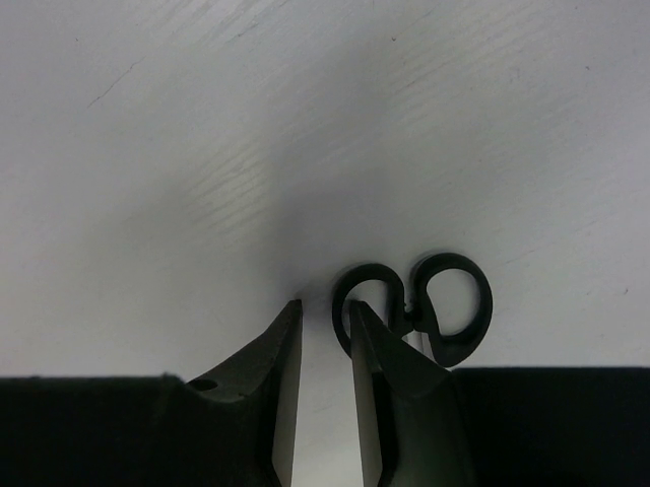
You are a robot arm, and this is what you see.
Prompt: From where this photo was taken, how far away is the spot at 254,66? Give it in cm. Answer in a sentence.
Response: The distance from the camera to the spot at 254,66 is 11.0 centimetres.

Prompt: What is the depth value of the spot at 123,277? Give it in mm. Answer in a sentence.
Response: The camera sees the spot at 123,277 at a depth of 143 millimetres.

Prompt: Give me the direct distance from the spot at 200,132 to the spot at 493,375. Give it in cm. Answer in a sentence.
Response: Taking depth into account, the spot at 200,132 and the spot at 493,375 are 11.0 centimetres apart.

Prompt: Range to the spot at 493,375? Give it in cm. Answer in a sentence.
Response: The camera sees the spot at 493,375 at a depth of 3.4 centimetres.

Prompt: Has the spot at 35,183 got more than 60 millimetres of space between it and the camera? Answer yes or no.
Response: yes

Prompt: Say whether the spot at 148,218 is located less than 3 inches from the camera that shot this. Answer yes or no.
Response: no

